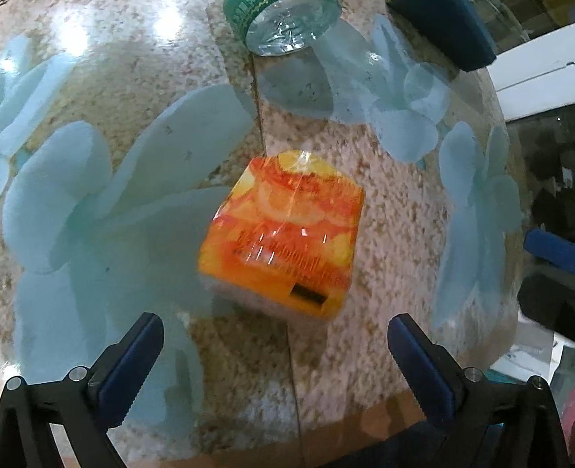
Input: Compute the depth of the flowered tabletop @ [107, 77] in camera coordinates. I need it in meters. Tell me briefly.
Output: 0.120 m or so.
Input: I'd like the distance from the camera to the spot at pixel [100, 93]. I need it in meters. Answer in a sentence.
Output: I'd estimate 0.120 m.
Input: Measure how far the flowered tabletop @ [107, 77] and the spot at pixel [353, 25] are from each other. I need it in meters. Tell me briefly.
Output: Roughly 0.193 m.
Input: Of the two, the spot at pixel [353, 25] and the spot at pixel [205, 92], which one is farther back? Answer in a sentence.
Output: The spot at pixel [353, 25] is the farther one.
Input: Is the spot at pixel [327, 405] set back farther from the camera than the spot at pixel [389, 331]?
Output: yes
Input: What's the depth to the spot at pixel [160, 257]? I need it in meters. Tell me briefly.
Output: 0.135 m, roughly.
